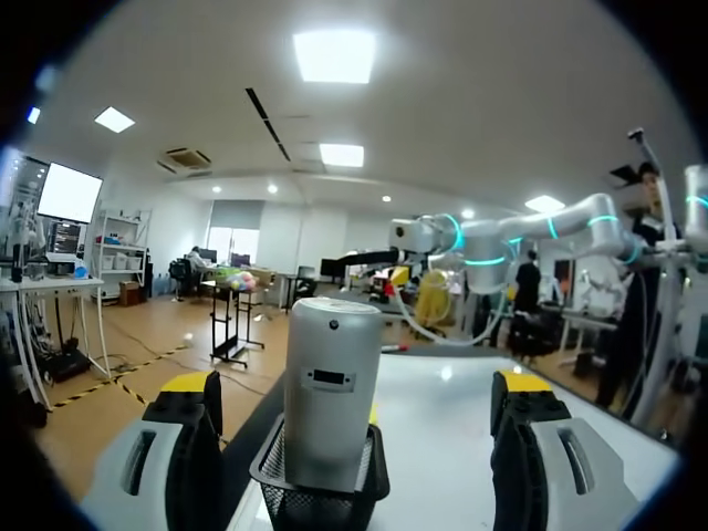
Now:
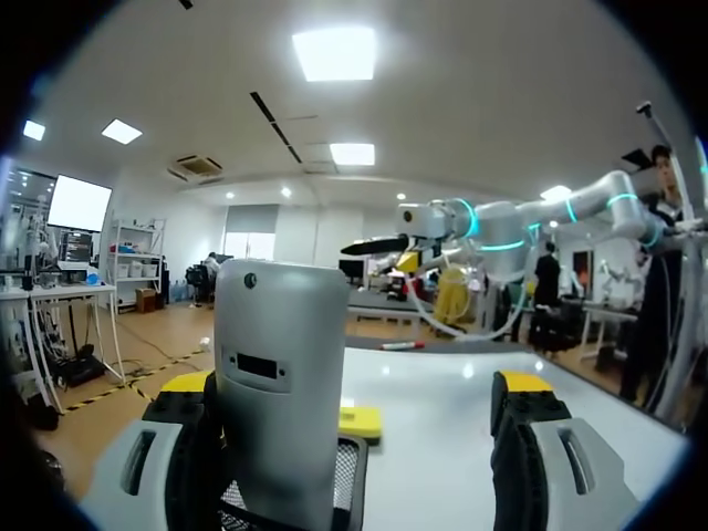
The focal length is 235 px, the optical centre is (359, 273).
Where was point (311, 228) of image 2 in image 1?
[295, 226]
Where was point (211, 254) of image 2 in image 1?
[195, 249]
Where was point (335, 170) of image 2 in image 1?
[323, 170]
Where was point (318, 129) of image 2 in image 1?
[309, 129]
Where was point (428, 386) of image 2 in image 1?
[415, 386]
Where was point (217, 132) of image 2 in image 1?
[209, 125]
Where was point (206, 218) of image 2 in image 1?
[191, 211]
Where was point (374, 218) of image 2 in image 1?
[358, 219]
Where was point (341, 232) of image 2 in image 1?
[325, 231]
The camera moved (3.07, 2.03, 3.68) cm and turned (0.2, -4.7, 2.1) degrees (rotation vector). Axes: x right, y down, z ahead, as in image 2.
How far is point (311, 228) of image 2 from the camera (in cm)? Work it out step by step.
In image 1: (295, 226)
Lens distortion: small
With the camera's turn undone = (295, 226) rotated by (-0.2, 4.7, -2.1) degrees = (314, 230)
Shift in x = 314 - 311 = 3 px, too small to triangulate
Estimated depth ≈ 490.2 cm
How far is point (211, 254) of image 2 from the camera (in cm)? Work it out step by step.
In image 1: (195, 249)
Lens distortion: too large to triangulate
Estimated depth ≈ 467.7 cm
